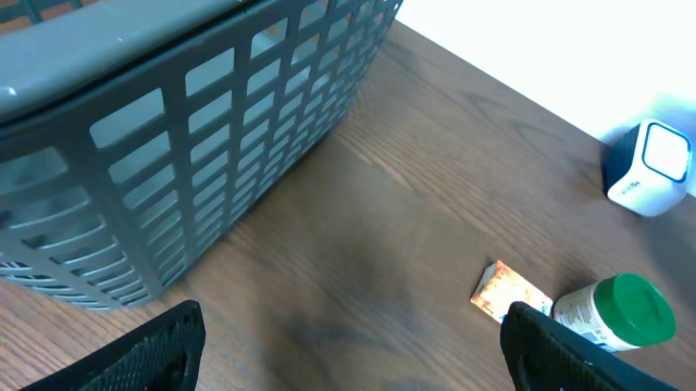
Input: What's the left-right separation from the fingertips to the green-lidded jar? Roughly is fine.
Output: 25 centimetres to the right
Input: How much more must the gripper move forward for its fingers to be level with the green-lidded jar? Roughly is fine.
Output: 18 centimetres
